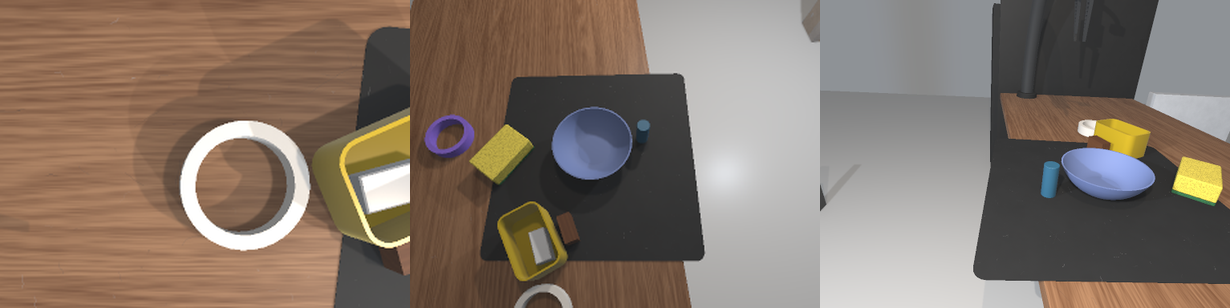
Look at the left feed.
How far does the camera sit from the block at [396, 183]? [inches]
14.6 in.
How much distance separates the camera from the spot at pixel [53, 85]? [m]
I'd say 0.386 m.
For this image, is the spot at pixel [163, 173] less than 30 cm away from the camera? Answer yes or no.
No.
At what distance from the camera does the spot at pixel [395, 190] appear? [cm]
The depth is 37.0 cm.
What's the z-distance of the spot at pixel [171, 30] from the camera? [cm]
Roughly 39.6 cm.
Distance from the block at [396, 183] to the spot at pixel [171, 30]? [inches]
Best guess: 8.2 in.
